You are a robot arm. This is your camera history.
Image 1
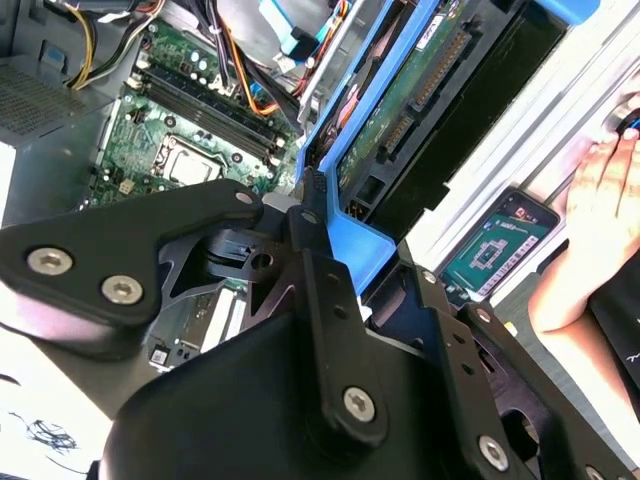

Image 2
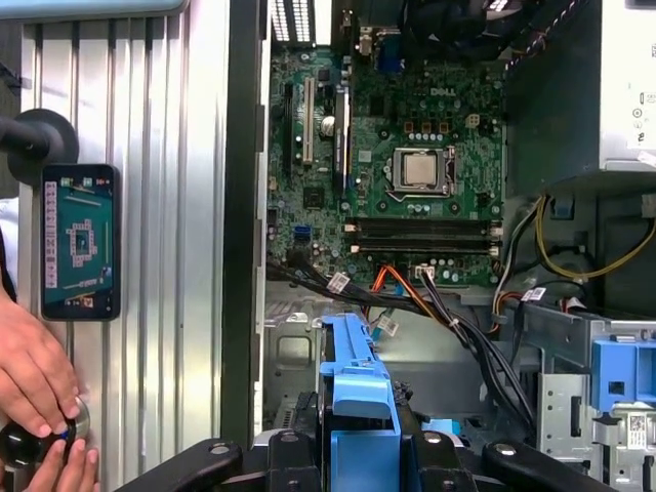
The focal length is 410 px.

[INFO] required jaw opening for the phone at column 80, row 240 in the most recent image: 3.2 in
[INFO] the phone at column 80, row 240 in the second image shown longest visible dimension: 6.5 in
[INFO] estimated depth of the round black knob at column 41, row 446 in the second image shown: 15.7 in
